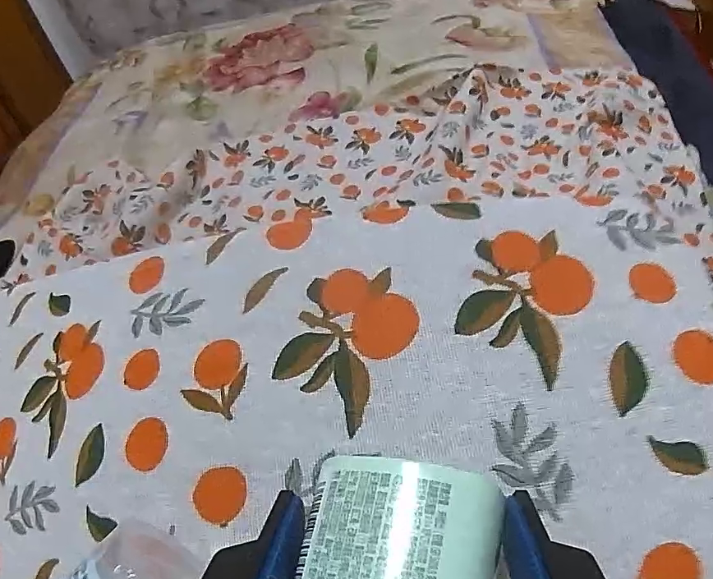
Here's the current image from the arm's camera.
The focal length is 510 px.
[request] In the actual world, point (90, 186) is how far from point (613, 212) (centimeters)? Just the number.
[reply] 82.1
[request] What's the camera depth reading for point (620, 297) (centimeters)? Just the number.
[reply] 16.5
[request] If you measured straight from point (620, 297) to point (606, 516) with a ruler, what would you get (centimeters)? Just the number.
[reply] 7.9
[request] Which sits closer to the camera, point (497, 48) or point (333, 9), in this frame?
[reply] point (497, 48)
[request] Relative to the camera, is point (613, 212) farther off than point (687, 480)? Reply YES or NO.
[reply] YES
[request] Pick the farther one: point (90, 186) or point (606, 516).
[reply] point (90, 186)
